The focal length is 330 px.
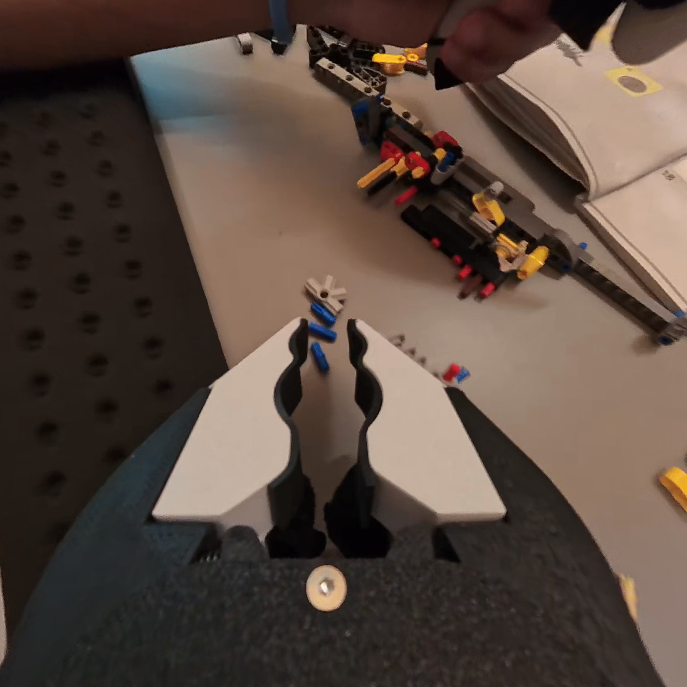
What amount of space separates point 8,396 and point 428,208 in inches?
8.95

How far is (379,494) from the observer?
0.226ft

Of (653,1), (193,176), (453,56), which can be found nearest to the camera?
(653,1)

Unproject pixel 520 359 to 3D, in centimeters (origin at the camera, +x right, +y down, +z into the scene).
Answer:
(9.6, 1.0, 18.5)

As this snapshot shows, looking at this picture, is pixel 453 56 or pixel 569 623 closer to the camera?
pixel 569 623

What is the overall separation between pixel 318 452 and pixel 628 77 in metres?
0.343

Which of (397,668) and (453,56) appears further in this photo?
(453,56)

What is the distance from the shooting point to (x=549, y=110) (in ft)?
0.717

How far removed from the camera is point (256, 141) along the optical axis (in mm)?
221

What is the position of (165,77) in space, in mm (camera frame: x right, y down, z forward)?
(-122, -180, 233)

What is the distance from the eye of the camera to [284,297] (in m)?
0.185

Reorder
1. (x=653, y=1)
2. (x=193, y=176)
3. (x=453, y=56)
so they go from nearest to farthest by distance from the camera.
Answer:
(x=653, y=1) < (x=453, y=56) < (x=193, y=176)

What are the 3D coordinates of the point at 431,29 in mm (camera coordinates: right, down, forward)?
(46, -167, 189)

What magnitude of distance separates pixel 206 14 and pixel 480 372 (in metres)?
0.241

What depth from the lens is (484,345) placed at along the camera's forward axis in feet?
0.612

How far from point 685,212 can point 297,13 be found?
0.262m

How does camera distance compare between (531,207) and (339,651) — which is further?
(531,207)

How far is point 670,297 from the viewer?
0.660ft

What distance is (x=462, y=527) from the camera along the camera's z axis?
2.40 inches

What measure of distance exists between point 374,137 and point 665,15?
13.2 cm

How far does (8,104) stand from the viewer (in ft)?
0.609

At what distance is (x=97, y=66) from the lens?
8.00 inches

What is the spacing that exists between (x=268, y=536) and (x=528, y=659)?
115mm
